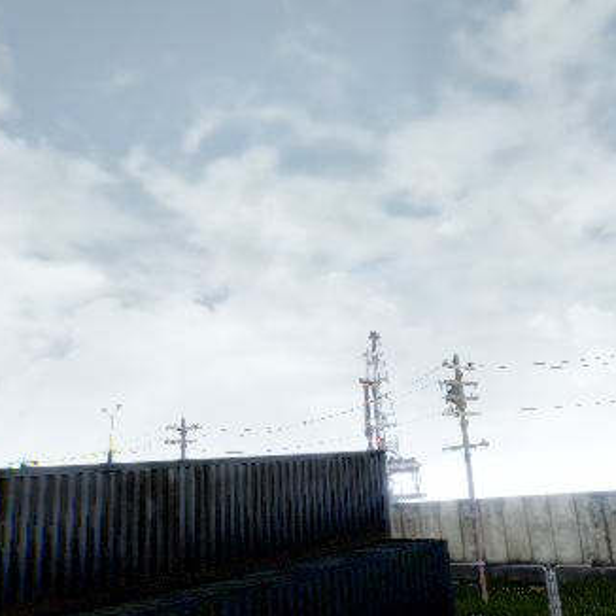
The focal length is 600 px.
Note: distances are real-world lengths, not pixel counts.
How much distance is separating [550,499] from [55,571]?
1951 cm

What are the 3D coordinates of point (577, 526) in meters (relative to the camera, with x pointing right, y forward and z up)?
(11.50, 23.84, -9.31)

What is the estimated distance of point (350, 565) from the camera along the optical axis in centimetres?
1592

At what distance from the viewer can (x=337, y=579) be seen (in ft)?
51.0

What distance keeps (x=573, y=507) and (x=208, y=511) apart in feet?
52.7

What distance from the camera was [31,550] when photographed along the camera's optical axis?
1388 cm

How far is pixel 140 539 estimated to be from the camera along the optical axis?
15345mm

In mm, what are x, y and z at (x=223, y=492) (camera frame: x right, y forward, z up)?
(-2079, 17033, -5055)

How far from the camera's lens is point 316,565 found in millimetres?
16629

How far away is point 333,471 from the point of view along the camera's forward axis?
19702mm

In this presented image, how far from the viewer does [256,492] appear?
17677mm

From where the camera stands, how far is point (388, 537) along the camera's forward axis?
67.3ft

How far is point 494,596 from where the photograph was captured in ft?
74.4

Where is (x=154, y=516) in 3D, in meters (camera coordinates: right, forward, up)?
(-3.57, 15.68, -5.17)

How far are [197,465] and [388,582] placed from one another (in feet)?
20.3

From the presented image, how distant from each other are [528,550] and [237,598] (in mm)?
16864

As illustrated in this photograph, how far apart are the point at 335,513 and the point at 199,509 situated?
485cm
